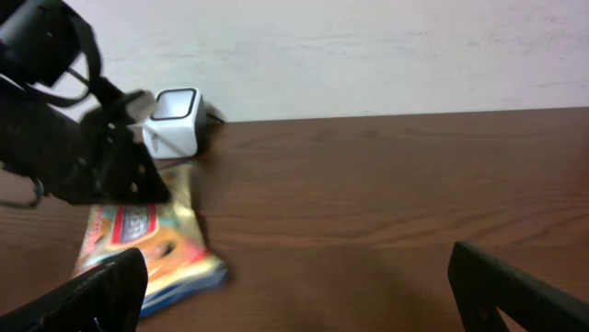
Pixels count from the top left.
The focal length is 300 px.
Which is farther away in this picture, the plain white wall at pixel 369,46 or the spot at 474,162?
The more distant is the plain white wall at pixel 369,46.
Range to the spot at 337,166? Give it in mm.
Its depth is about 450 mm.
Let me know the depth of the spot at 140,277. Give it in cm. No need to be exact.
I'd say 9 cm.
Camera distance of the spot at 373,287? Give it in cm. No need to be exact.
That's 27 cm.
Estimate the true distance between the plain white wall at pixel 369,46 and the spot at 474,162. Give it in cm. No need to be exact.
26 cm
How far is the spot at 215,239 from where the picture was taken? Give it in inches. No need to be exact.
Around 13 in.
